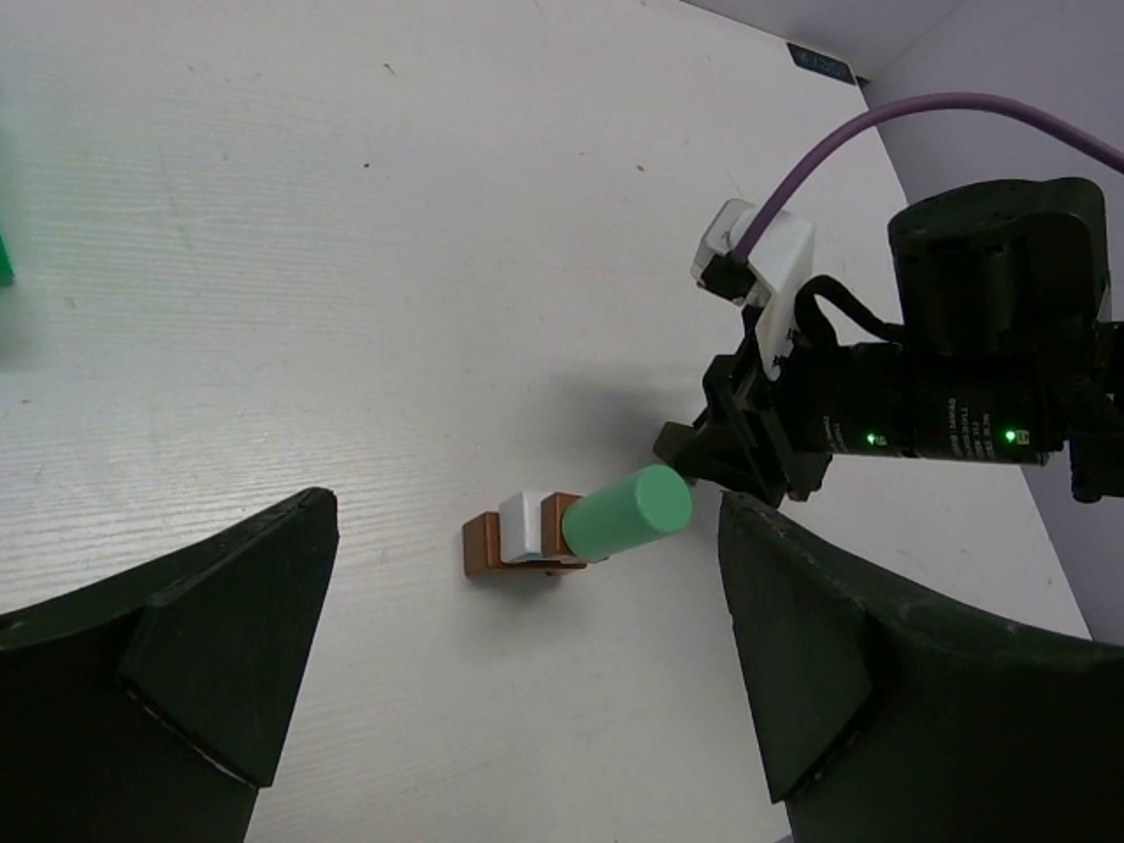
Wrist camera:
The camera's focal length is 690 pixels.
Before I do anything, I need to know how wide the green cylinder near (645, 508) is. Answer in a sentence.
A grasp on the green cylinder near (645, 508) requires a jaw opening of about 2.8 centimeters.
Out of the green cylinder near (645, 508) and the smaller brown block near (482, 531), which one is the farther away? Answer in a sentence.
Between the green cylinder near (645, 508) and the smaller brown block near (482, 531), the one lying at greater depth is the smaller brown block.
